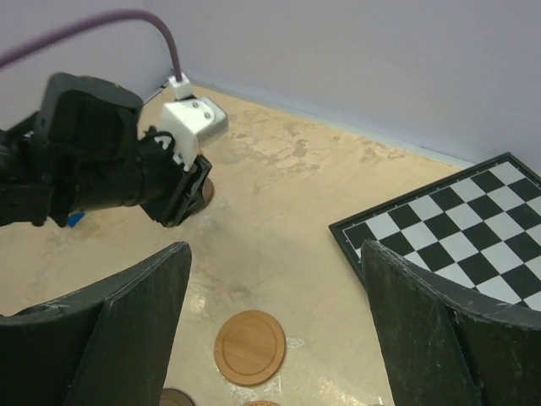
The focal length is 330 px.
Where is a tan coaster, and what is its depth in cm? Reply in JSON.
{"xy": [250, 340], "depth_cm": 41.7}
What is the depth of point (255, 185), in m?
0.574
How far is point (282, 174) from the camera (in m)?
0.580
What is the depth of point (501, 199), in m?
0.470
